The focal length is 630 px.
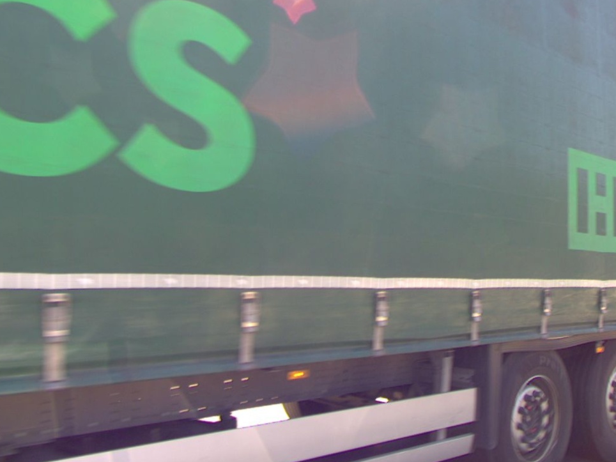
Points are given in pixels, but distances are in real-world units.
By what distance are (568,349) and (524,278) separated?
1.93 metres

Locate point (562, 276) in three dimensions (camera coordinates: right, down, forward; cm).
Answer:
(174, 30, 424)

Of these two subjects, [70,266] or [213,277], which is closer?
[70,266]

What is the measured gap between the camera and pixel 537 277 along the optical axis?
4.04 metres

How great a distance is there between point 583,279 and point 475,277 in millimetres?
1414

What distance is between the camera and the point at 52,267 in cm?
214

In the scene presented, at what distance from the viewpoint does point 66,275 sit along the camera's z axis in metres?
2.17

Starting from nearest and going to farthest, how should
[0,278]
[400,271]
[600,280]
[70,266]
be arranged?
[0,278] < [70,266] < [400,271] < [600,280]

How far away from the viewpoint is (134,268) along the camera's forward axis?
2.33 metres

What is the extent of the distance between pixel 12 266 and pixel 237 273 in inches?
32.8

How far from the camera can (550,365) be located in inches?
259

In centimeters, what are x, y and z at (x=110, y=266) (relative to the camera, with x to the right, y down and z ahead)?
(-70, 13, 230)

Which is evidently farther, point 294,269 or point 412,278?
point 412,278

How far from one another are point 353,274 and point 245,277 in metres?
0.58

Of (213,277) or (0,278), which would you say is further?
(213,277)

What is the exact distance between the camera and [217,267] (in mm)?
2519

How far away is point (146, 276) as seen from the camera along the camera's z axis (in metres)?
2.36

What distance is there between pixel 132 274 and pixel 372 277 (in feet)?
3.92

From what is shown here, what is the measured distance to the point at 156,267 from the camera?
2.40m

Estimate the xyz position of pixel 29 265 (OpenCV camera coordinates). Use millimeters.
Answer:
(-893, 111, 2084)

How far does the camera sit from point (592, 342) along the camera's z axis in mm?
5073

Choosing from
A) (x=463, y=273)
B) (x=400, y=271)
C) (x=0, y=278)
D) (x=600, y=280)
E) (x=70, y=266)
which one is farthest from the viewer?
(x=600, y=280)

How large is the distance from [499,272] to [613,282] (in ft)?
5.31
